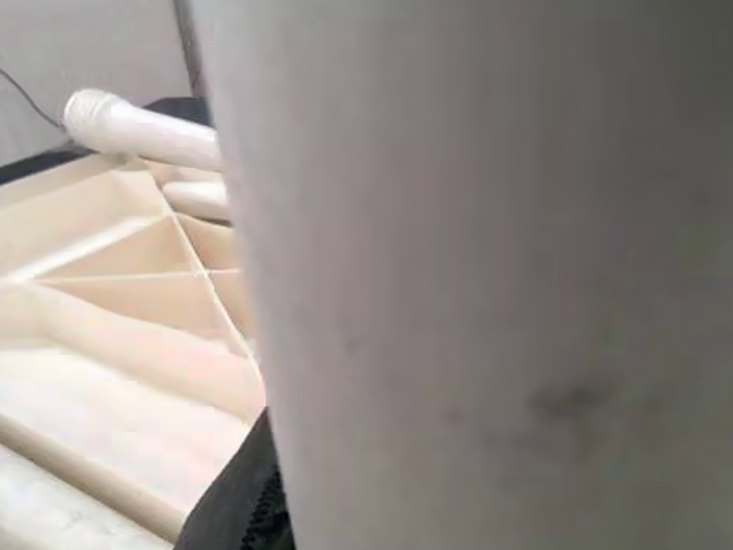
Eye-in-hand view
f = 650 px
> Hey, which is nearer the camera, pixel <2, 547> or the leg at <550, 287>?
Options: pixel <2, 547> | the leg at <550, 287>
the leg at <550, 287>
> Hey, which is nearer the camera, pixel <616, 63> or pixel <5, 252>?
Options: pixel <616, 63> | pixel <5, 252>
pixel <616, 63>
> Hey, which is nearer the camera, pixel <308, 345> or pixel <153, 239>?
Options: pixel <153, 239> | pixel <308, 345>
pixel <308, 345>
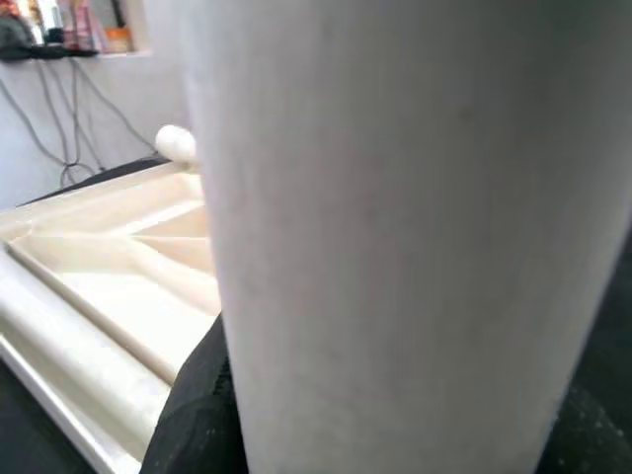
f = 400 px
> Hey, which is nearer the camera, pixel <41, 370> or the leg at <395, 226>?
Options: the leg at <395, 226> | pixel <41, 370>
the leg at <395, 226>
> Hey, which is nearer the camera, pixel <5, 309> or pixel <161, 430>?
Options: pixel <161, 430> | pixel <5, 309>
pixel <161, 430>
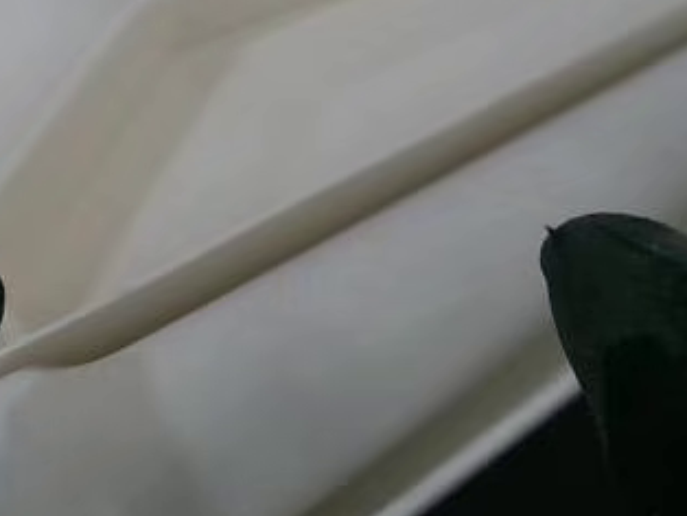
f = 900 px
> Hey, which is nearer the camera, the ribbed underside at <233, 64> or pixel <156, 425>?
Options: the ribbed underside at <233, 64> | pixel <156, 425>
pixel <156, 425>
